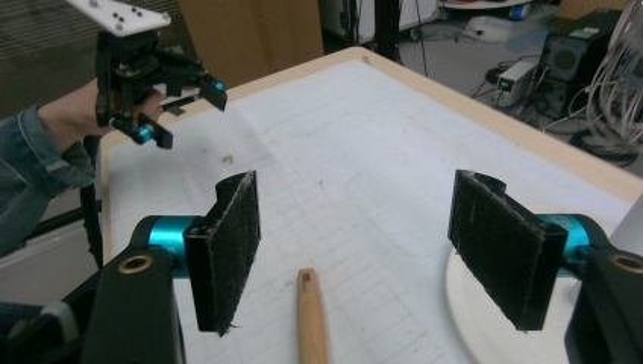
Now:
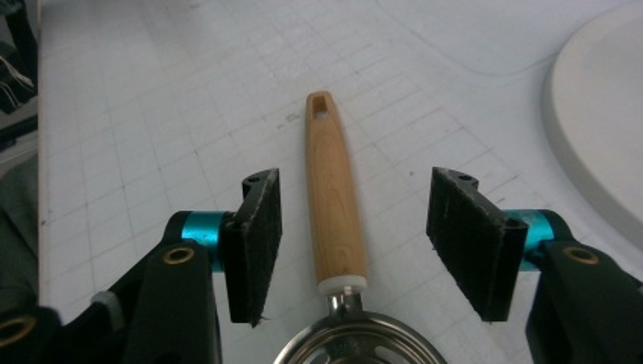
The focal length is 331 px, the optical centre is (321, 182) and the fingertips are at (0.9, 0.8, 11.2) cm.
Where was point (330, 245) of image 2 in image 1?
out of view
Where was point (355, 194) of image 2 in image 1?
[327, 344]
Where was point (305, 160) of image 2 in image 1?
[296, 320]
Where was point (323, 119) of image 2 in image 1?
[308, 289]
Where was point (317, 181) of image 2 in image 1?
[303, 339]
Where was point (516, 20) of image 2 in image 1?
[433, 214]
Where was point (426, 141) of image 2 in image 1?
[373, 306]
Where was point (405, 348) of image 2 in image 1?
out of view
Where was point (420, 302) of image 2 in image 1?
out of view
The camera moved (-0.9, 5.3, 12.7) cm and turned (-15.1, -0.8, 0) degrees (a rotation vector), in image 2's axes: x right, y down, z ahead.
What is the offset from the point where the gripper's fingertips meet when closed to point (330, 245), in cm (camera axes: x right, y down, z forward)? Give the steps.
In image 1: out of view, so can't triangulate
Depth ≈ 13.8 cm
Right of the camera = (x − centre x) × depth / focal length = (330 − 321) × 13.8 / 331 = 0.4 cm
Down from the camera = (y − centre y) × depth / focal length = (245 − 182) × 13.8 / 331 = 2.6 cm
Offset = (right, down, depth) − fingertips = (0.4, 2.6, 13.8) − (0.9, 0.8, 11.2) = (-0.5, 1.8, 2.6) cm
Would closing now pinch that exact spot? no
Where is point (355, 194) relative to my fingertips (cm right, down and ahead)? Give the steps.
In image 1: (327, 344)
Lens distortion: small
With the camera's turn undone = (327, 344) rotated by (15.1, 0.8, 0) degrees = (331, 246)
Disparity in y = 246 − 194 = 52 px
Pixels from centre = 246 − 182 = 64 px
Depth = (focal length × move down − pixels from centre × move ahead) / disparity = (331 × 5.3 − 64 × 12.7) / 52 = (1754.3 − 812.8) / 52 = 941.5 / 52 = 18.1 cm
Right of the camera = (x − centre x) × depth / focal length = (355 − 321) × 18.1 / 331 = 1.9 cm
Down from the camera = (y − centre y) × depth / focal length = (194 − 182) × 18.1 / 331 = 0.7 cm
Offset = (right, down, depth) − fingertips = (1.9, 0.7, 18.1) − (0.9, 0.8, 11.2) = (1.0, -0.1, 6.9) cm
Would closing now pinch that exact spot? no
